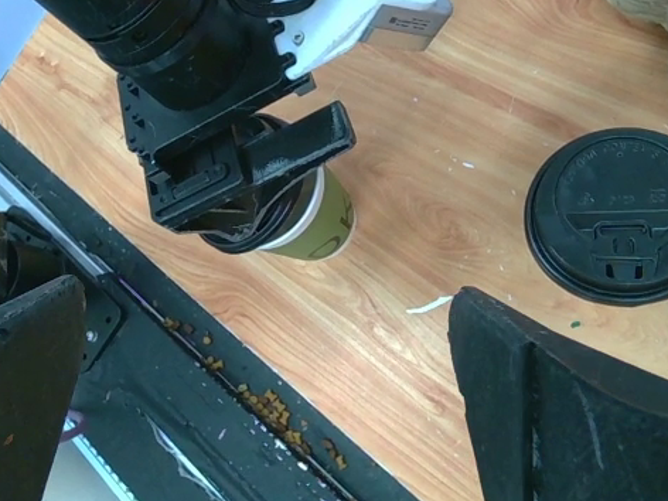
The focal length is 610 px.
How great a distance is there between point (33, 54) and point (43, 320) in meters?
0.654

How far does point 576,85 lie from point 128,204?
1.294 feet

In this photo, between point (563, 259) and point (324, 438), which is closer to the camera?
point (563, 259)

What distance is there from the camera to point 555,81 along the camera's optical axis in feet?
1.452

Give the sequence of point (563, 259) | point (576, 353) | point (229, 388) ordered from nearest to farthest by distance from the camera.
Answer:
1. point (576, 353)
2. point (563, 259)
3. point (229, 388)

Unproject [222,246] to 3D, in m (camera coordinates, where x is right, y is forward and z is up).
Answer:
(-0.070, 0.375, 0.002)

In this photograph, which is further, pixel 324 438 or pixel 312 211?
pixel 324 438

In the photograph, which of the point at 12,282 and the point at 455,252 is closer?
the point at 455,252

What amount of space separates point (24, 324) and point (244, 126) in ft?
0.594

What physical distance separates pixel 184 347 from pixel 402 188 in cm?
22.7

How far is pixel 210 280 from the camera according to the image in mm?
512

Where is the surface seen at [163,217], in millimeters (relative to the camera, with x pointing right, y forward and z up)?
(-80, 279, 16)

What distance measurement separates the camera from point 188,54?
231mm

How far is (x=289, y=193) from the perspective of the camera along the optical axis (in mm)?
348

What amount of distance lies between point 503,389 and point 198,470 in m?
0.417

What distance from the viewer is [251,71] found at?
0.839ft

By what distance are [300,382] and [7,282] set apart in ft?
0.851

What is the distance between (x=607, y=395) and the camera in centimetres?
8.1

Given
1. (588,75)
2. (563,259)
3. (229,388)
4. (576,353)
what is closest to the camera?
(576,353)

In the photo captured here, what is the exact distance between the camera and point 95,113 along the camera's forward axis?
1.980 ft

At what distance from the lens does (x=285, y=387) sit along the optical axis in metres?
0.484

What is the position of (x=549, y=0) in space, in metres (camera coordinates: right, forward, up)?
(0.161, 0.456, 0.187)

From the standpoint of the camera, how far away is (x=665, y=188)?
29.4 centimetres
